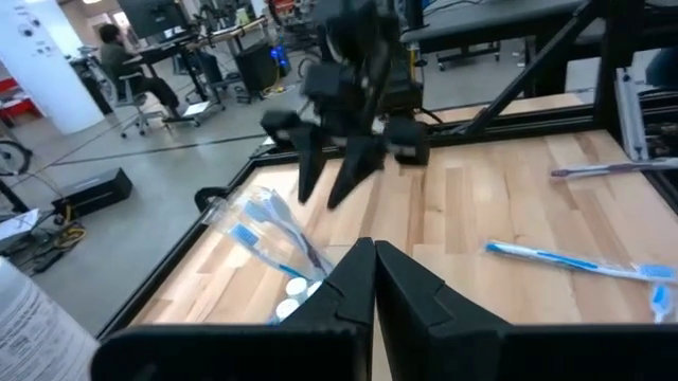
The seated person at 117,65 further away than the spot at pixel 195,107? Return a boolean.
False
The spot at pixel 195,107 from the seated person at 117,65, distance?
0.92 m.
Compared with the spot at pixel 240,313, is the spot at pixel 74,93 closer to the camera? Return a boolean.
False
